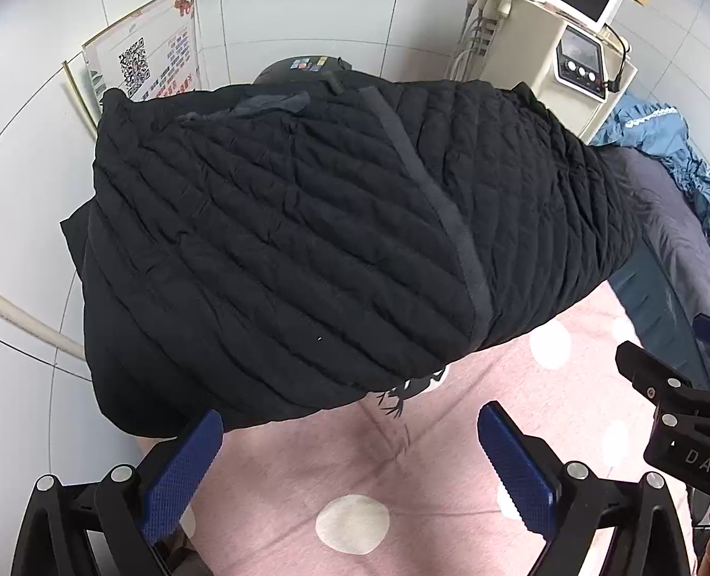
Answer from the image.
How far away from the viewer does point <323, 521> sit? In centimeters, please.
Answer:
21.8 cm
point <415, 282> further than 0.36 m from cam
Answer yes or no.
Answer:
No
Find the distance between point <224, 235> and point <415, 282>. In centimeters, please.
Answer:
10.5 cm
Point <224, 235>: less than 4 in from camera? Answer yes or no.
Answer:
No
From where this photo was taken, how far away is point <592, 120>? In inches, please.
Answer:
24.0 in
